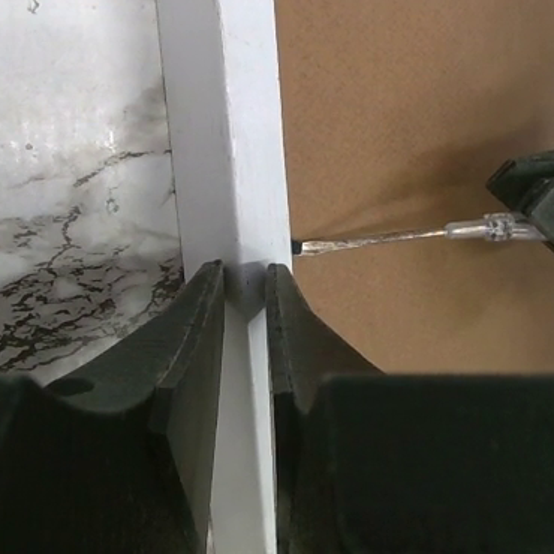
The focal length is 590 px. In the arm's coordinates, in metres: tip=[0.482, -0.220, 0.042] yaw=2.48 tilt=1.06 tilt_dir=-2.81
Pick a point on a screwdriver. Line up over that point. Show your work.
Screwdriver: pixel (503, 225)
Going straight down, the gripper lands at: (244, 276)
Offset right in the picture ~ 0.089 m
Offset up in the picture ~ 0.008 m
Picture right, in the arm's axes = (cos(yaw), sin(yaw)) = (cos(2.48), sin(2.48)) = (-0.789, 0.614)
Picture up, in the arm's axes = (-sin(yaw), cos(yaw)) = (-0.614, -0.789)
Move = offset right * picture right + offset up * picture up = 0.089 * (-0.789, 0.614) + 0.008 * (-0.614, -0.789) = (-0.075, 0.048) m
New position = tip + move = (0.482, -0.220) + (-0.075, 0.048) = (0.407, -0.172) m
Distance to move = sqrt((-0.075)**2 + 0.048**2) = 0.089 m
Already lined up (within 0.02 m)? 0.089 >= 0.02, so no
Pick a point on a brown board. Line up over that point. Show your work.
Brown board: pixel (431, 71)
Going straight down, the gripper lands at: (244, 276)
Offset right in the picture ~ 0.088 m
Offset up in the picture ~ 0.061 m
Picture right, in the arm's axes = (cos(yaw), sin(yaw)) = (cos(2.48), sin(2.48)) = (-0.789, 0.614)
Picture up, in the arm's axes = (-sin(yaw), cos(yaw)) = (-0.614, -0.789)
Move = offset right * picture right + offset up * picture up = 0.088 * (-0.789, 0.614) + 0.061 * (-0.614, -0.789) = (-0.107, 0.006) m
New position = tip + move = (0.482, -0.220) + (-0.107, 0.006) = (0.375, -0.214) m
Distance to move = sqrt((-0.107)**2 + 0.006**2) = 0.107 m
Already lined up (within 0.02 m)? 0.107 >= 0.02, so no
